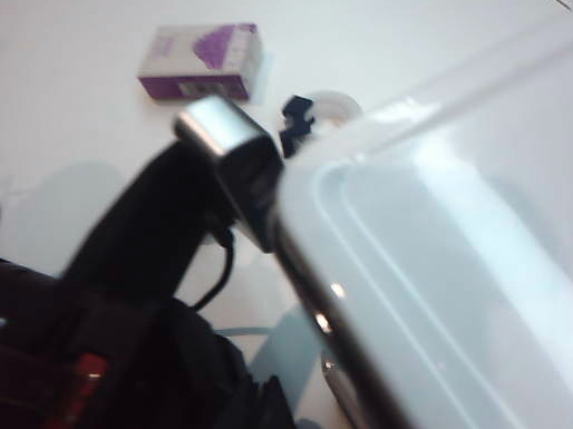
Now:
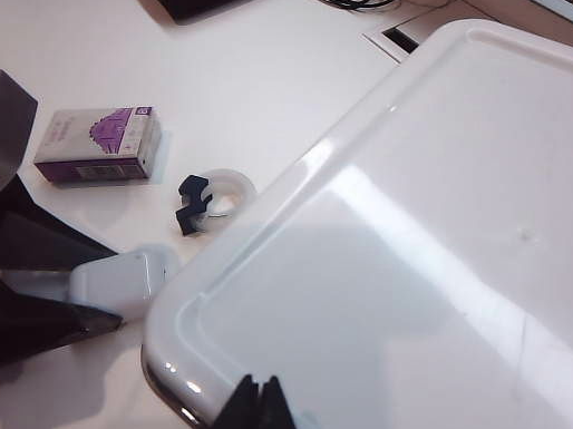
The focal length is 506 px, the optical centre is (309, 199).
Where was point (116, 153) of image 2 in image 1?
[219, 69]
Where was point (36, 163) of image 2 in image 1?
[139, 77]
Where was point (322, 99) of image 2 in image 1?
[438, 20]
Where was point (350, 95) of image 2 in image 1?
[471, 16]
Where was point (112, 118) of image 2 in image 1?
[215, 34]
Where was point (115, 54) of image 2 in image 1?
out of view
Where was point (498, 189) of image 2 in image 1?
out of view
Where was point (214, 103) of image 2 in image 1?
[318, 23]
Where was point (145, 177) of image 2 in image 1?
[246, 97]
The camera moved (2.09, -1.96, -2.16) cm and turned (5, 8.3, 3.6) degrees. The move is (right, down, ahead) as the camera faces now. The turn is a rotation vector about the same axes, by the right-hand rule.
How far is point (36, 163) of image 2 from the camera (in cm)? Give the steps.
In image 1: (139, 77)
Lens distortion: small
Without the rotation = (139, 77) rotated by (-5, -8.3, -3.6) degrees = (50, 130)
Parallax in y = 130 - 163 = -33 px
Pixels from centre = 130 - 199 = -69 px
Depth = (focal length × move down - pixels from centre × move ahead) / parallax = (506 × (-1.96) - (-69) × (-2.16)) / (-33) = (-991.76 - 149.04) / (-33) = -1140.8 / (-33) = 34.6 cm
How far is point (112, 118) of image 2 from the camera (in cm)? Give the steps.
In image 1: (215, 34)
Lens distortion: small
Without the rotation = (215, 34) rotated by (-5, -8.3, -3.6) degrees = (131, 85)
Parallax in y = 85 - 118 = -33 px
Pixels from centre = 85 - 199 = -114 px
Depth = (focal length × move down - pixels from centre × move ahead) / parallax = (506 × (-1.96) - (-114) × (-2.16)) / (-33) = (-991.76 - 246.24) / (-33) = -1238 / (-33) = 37.5 cm
